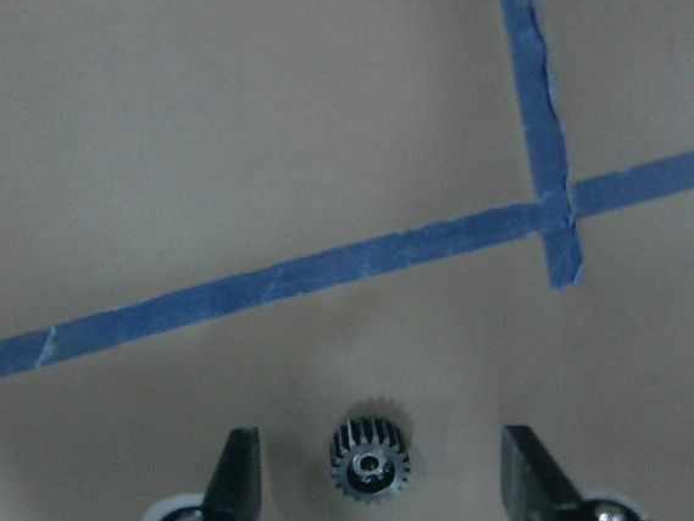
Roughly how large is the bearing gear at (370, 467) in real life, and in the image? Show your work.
Physical span ≈ 2.5 cm
Endpoints: (361, 417), (376, 500)
Span in pixels = sqrt((376 - 361)^2 + (500 - 417)^2) = 84 px
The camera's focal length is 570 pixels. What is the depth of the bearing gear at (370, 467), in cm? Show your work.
Distance from the camera = focal length * physical span / span in pixels = 570 * 2.5 / 84 = 17.0 cm
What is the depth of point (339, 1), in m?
0.135
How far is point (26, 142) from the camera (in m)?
0.139
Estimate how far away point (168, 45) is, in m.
0.135
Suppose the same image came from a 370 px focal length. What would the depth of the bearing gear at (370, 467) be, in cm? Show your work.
Distance from the camera = focal length * physical span / span in pixels = 370 * 2.5 / 84 = 11.0 cm
